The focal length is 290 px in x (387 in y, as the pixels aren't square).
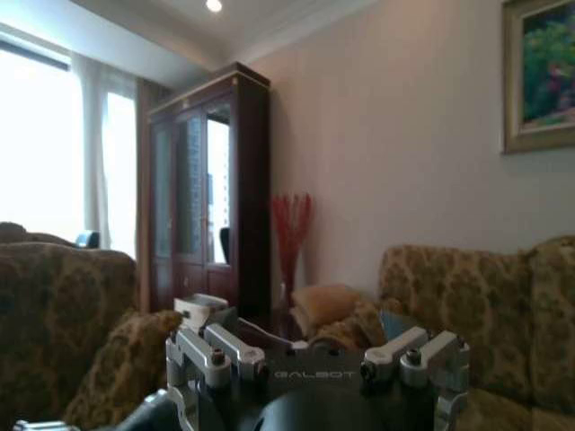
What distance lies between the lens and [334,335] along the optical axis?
1399 millimetres

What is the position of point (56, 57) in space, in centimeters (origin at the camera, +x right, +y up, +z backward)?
(-243.3, 125.3, -300.9)

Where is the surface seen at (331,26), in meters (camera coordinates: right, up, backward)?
(0.344, 1.233, -2.485)

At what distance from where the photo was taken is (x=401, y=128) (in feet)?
6.937

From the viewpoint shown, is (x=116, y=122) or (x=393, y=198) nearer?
(x=393, y=198)

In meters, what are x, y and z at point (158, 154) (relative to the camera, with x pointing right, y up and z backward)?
(-1.551, 0.567, -3.419)

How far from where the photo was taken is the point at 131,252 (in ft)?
11.147

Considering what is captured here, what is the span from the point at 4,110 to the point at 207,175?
1.944m

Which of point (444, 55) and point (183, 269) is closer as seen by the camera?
point (444, 55)

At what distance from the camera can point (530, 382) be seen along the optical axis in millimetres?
1363

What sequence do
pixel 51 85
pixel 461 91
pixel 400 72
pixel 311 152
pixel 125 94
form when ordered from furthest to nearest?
pixel 125 94, pixel 51 85, pixel 311 152, pixel 400 72, pixel 461 91

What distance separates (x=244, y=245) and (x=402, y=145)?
1.418 meters

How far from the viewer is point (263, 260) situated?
2758 millimetres

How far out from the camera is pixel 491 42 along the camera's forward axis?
1.780 metres

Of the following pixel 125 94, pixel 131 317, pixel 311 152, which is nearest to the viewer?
pixel 131 317

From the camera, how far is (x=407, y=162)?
2084mm

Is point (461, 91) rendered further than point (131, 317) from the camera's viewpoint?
Yes

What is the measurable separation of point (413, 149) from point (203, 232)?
1.921 meters

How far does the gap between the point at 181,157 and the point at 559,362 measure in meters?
3.127

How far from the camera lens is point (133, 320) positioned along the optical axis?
4.457ft

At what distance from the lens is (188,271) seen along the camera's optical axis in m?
2.967

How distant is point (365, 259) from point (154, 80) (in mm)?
2873

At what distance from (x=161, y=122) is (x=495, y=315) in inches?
133.15
